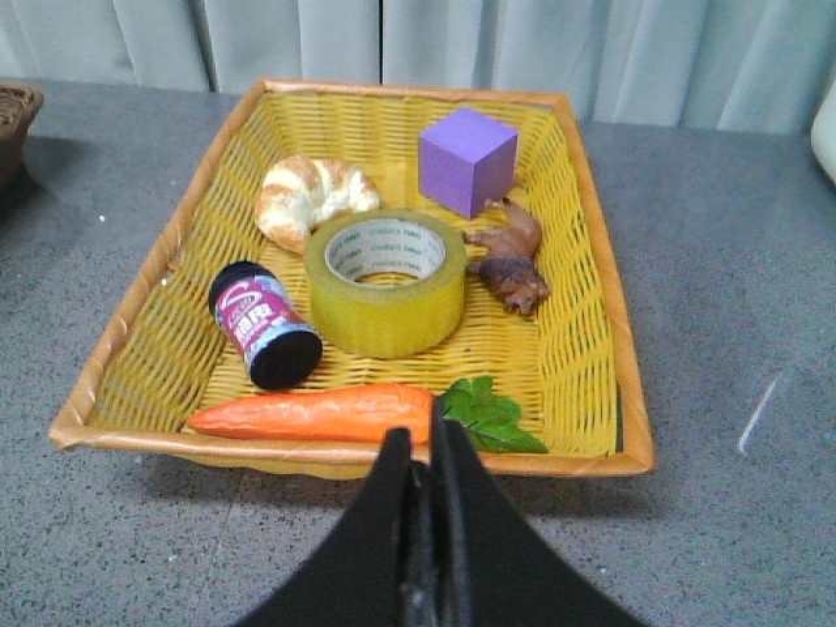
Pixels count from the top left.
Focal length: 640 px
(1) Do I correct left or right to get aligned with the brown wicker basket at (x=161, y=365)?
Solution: left
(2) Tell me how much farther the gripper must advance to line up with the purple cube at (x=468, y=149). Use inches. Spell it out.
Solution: seventeen inches
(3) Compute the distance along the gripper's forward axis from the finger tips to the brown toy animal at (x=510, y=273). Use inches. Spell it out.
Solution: thirteen inches
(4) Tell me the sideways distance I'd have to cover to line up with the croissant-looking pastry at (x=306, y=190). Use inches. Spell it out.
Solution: left four inches
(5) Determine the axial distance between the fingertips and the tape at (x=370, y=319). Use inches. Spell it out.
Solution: eleven inches
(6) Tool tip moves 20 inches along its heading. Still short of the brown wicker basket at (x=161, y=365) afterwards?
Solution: no
